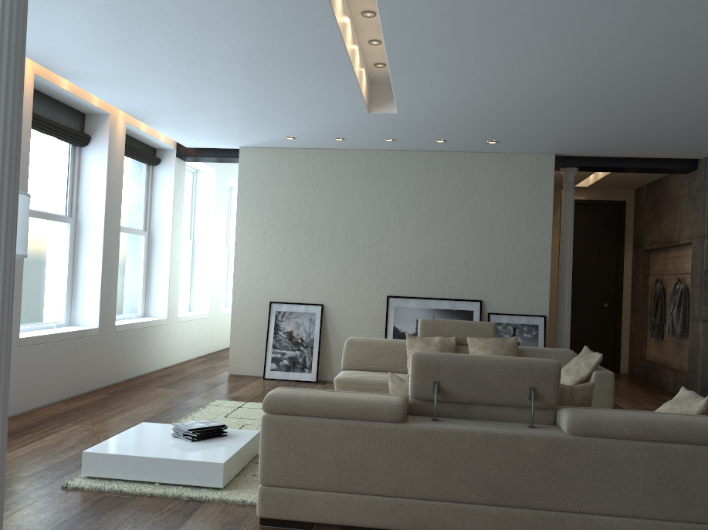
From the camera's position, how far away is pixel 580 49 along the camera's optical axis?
4.81 meters

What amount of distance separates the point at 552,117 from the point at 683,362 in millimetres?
4326

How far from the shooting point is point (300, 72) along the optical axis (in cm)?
559

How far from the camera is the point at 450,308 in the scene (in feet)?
28.1

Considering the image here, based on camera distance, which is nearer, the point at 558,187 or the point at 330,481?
the point at 330,481

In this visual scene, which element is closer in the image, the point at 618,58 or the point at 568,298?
the point at 618,58

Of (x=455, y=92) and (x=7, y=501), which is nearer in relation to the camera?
(x=7, y=501)

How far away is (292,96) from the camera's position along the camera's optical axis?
637 centimetres

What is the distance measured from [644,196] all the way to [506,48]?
6.84 meters

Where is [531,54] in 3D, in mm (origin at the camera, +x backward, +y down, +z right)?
(-4942, -1515, 1275)

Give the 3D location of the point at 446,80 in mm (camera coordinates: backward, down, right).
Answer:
(-5663, -1523, 764)

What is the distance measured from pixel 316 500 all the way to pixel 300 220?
5623 millimetres

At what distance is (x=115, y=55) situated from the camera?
534cm

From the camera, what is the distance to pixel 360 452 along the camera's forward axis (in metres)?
3.53

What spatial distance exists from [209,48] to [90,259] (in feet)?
10.8

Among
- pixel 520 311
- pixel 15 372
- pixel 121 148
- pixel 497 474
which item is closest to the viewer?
pixel 497 474

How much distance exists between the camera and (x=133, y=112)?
7.26 meters

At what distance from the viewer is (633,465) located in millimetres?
3386

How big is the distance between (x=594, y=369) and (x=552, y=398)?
9.66 feet

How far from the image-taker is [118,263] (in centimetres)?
775

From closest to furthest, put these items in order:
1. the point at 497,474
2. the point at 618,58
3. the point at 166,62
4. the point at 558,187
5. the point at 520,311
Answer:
1. the point at 497,474
2. the point at 618,58
3. the point at 166,62
4. the point at 520,311
5. the point at 558,187

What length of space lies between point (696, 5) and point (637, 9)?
0.31 metres

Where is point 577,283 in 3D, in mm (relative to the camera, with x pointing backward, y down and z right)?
(-11384, 306, 3685)
